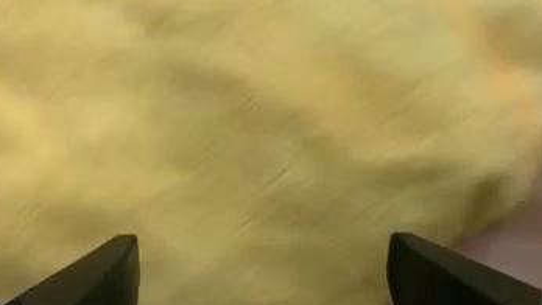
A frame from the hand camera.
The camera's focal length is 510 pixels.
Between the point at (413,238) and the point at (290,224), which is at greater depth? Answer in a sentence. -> I think the point at (290,224).
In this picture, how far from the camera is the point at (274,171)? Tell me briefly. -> 14.6 centimetres, roughly.
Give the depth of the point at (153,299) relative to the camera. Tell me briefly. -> 14.7 centimetres or so.
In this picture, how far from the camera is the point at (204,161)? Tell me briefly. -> Approximately 14.9 centimetres.
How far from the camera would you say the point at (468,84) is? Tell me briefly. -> Roughly 15.3 centimetres.
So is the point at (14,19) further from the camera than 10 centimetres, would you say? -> yes
